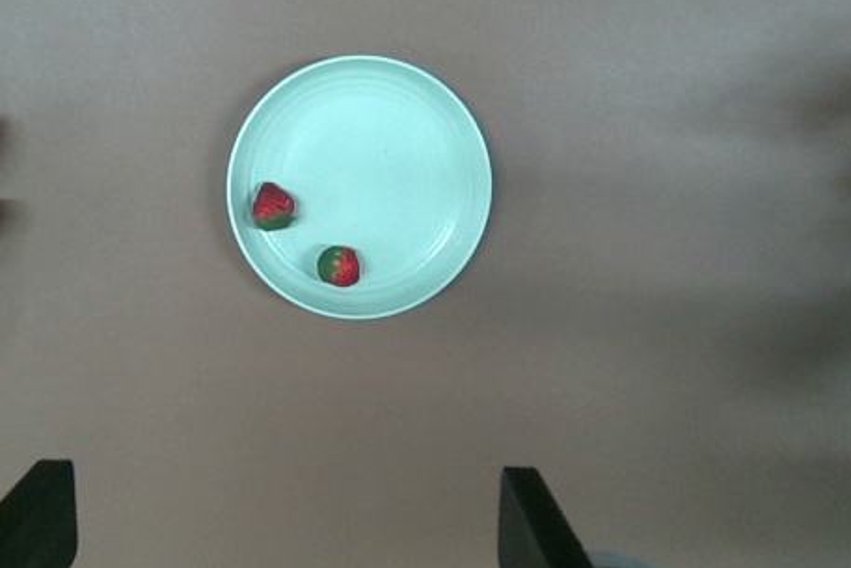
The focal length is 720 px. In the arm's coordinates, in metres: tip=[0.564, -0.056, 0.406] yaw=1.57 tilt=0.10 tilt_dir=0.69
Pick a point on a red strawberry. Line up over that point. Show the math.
Red strawberry: pixel (276, 203)
Where the gripper would land: (286, 230)
Offset right in the image ~ -0.007 m
Offset up in the image ~ 0.024 m
Image right, in the arm's axes = (cos(yaw), sin(yaw)) = (cos(1.57), sin(1.57)) = (0.001, 1.000)
Image up, in the arm's axes = (-sin(yaw), cos(yaw)) = (-1.000, 0.001)
Move = offset right * image right + offset up * image up = -0.007 * (0.001, 1.000) + 0.024 * (-1.000, 0.001) = (-0.024, -0.007) m
Target = tip + move = (0.564, -0.056) + (-0.024, -0.007) = (0.540, -0.063) m
Distance to move = sqrt((-0.024)**2 + (-0.007)**2) = 0.025 m
Lined up before the move (within 0.02 m)? 0.025 >= 0.02, so no
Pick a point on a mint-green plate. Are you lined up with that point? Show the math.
Mint-green plate: pixel (378, 153)
Where the gripper would land: (286, 230)
Offset right in the image ~ 0.072 m
Offset up in the image ~ 0.058 m
Image right, in the arm's axes = (cos(yaw), sin(yaw)) = (cos(1.57), sin(1.57)) = (0.001, 1.000)
Image up, in the arm's axes = (-sin(yaw), cos(yaw)) = (-1.000, 0.001)
Move = offset right * image right + offset up * image up = 0.072 * (0.001, 1.000) + 0.058 * (-1.000, 0.001) = (-0.058, 0.072) m
Target = tip + move = (0.564, -0.056) + (-0.058, 0.072) = (0.506, 0.016) m
Distance to move = sqrt((-0.058)**2 + 0.072**2) = 0.092 m
Lined up (within 0.02 m)? 0.092 >= 0.02, so no
